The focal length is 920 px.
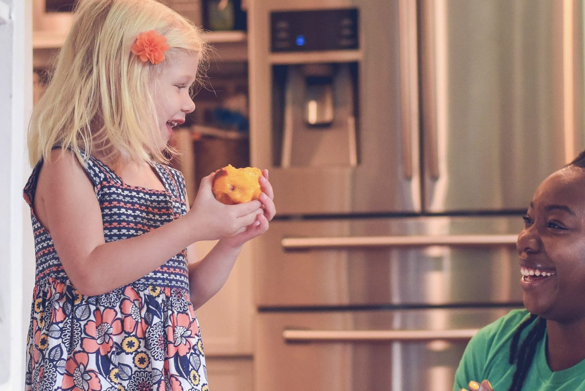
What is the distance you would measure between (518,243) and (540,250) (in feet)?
0.21

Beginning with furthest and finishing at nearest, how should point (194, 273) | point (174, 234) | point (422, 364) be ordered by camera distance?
point (422, 364)
point (194, 273)
point (174, 234)

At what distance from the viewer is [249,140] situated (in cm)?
288

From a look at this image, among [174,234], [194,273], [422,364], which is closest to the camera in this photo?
[174,234]

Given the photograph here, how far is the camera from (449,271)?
254 centimetres

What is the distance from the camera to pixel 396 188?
2.59 meters

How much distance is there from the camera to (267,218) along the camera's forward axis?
4.57ft

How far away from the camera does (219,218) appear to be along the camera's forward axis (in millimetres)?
1233

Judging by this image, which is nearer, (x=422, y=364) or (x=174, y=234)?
(x=174, y=234)

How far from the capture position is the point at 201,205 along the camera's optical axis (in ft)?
4.05

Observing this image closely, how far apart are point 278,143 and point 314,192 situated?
0.64 feet

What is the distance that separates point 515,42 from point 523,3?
11cm

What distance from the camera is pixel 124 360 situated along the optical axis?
1240 mm

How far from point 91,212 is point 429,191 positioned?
4.89 feet

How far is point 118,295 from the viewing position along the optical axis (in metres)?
1.26

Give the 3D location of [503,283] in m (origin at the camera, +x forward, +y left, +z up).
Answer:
(2.53, -0.59, -0.24)

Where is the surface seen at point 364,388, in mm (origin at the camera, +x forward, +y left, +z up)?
(2541, -201, -539)

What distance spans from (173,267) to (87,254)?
0.15 m

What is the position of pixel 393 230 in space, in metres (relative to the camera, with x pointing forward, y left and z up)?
(2.58, -0.28, -0.10)

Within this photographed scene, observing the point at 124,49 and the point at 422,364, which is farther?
the point at 422,364

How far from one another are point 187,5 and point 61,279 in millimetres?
1923

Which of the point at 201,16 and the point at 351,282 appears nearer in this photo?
the point at 351,282

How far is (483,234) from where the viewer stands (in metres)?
2.55
